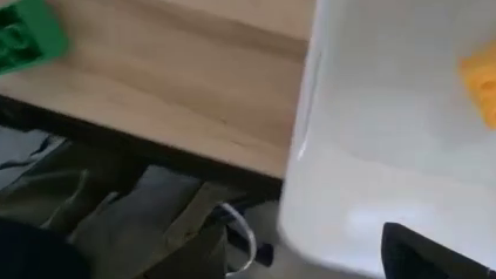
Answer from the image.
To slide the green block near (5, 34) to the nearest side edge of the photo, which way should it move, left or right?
left
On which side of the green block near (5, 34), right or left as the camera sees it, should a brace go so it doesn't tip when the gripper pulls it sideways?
right
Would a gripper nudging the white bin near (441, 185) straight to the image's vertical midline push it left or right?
left
